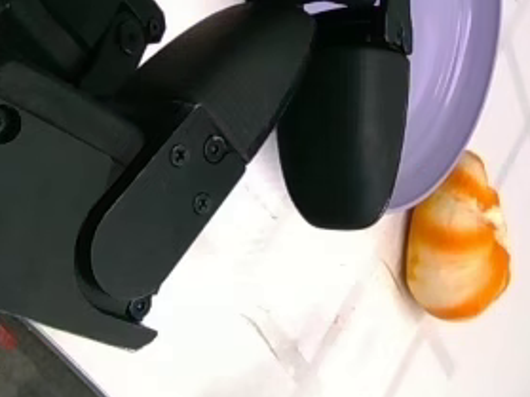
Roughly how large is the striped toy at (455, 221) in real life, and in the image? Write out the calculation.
Physical size ≈ 9.7 cm
Edges: (455, 166), (455, 320)
Size in the image = 320 − 166 = 154 px
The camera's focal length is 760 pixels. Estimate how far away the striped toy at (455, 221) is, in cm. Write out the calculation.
Depth = focal length × physical size ÷ size in the image = 760 × 9.7 ÷ 154 = 47.9 cm
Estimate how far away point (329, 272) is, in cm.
42.4
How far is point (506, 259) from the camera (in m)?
0.492
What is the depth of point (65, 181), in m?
0.092
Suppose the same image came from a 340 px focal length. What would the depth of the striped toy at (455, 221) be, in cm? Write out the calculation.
Depth = focal length × physical size ÷ size in the image = 340 × 9.7 ÷ 154 = 21.4 cm
